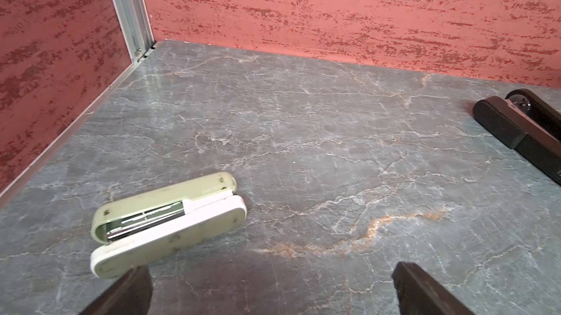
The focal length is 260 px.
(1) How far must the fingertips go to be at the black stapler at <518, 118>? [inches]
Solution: 13.8 inches
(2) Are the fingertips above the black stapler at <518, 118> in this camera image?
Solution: no
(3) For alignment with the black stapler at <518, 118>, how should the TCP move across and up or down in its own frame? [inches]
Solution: right by 11.1 inches, then down by 1.3 inches
